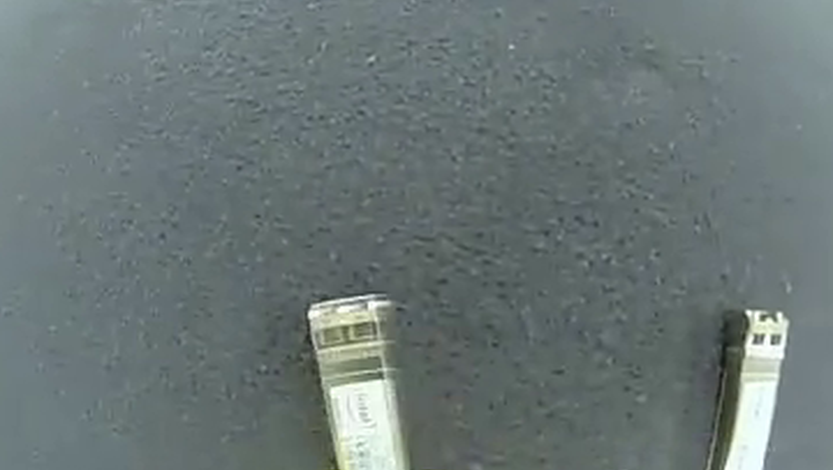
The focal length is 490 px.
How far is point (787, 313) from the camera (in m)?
0.10
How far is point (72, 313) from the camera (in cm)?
11.0
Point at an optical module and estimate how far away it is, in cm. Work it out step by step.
Position in the image: (362, 390)
Edge pixels: (331, 427), (400, 420)
Apparent size = √((400 − 331)² + (427 − 420)²) = 69 px
Actual size ≈ 1.5 cm
Distance = focal length × actual size ÷ apparent size = 490 × 1.5 ÷ 69 = 10.7 cm
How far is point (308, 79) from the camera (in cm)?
10.8
